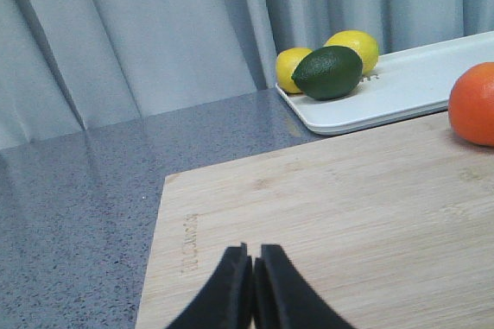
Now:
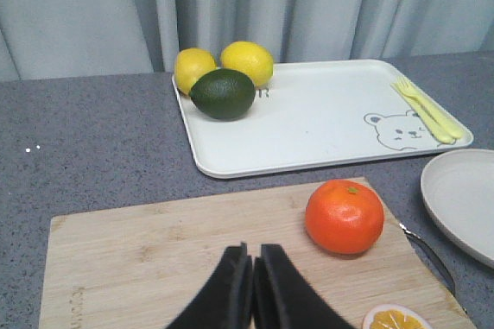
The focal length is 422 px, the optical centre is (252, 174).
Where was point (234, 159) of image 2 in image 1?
[350, 119]
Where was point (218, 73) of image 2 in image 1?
[318, 52]
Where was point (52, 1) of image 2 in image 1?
[162, 37]
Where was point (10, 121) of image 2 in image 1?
[132, 139]
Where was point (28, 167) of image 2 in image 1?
[146, 160]
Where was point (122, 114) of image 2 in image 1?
[230, 117]
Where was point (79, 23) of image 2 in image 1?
[187, 54]
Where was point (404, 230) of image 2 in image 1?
out of view
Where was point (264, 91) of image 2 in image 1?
[373, 76]
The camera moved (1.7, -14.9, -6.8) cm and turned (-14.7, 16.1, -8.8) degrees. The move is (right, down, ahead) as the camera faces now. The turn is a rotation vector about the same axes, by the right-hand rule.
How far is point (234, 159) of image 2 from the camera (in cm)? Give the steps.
Match in image 1: (350, 119)
Lens distortion: small
Without the rotation = (350, 119) rotated by (14.7, -16.1, 8.8) degrees = (248, 13)
Parallax in y = 13 - 159 = -146 px
Pixels from centre = 13 - 174 = -161 px
Depth = (focal length * move down - pixels from centre * move ahead) / parallax = (422 * (-14.9) - (-161) * (-6.8)) / (-146) = (-6287.8 - 1094.8) / (-146) = -7382.6 / (-146) = 50.6 cm
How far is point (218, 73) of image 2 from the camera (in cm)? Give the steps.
Match in image 1: (318, 52)
Lens distortion: small
Without the rotation = (318, 52) rotated by (14.7, -16.1, 8.8) degrees = (228, -72)
Parallax in y = -72 - 73 = -145 px
Pixels from centre = -72 - 174 = -246 px
Depth = (focal length * move down - pixels from centre * move ahead) / parallax = (422 * (-14.9) - (-246) * (-6.8)) / (-145) = (-6287.8 - 1672.8) / (-145) = -7960.6 / (-145) = 54.9 cm
